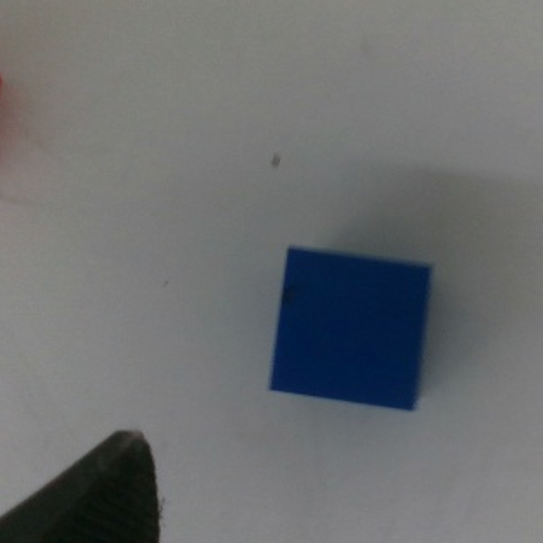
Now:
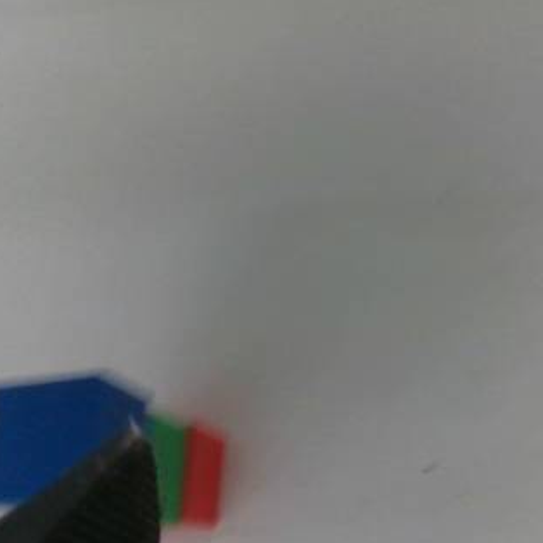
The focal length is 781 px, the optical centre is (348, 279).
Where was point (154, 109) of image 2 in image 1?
out of view
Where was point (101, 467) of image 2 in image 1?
on the gripper
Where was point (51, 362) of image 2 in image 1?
out of view
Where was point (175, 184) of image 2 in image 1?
out of view
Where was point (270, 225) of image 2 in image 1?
out of view
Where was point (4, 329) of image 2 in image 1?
out of view
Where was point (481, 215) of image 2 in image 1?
out of view
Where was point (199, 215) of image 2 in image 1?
out of view
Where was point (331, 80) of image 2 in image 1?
out of view
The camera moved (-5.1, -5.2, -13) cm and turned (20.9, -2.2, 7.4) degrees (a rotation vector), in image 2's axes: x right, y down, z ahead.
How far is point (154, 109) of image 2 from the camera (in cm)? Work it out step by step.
Match in image 1: out of view, so can't triangulate
Estimated depth ~ 57.5 cm
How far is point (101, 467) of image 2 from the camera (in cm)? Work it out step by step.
Match in image 1: it moves with the camera, so can't triangulate
Estimated depth ~ 10.2 cm
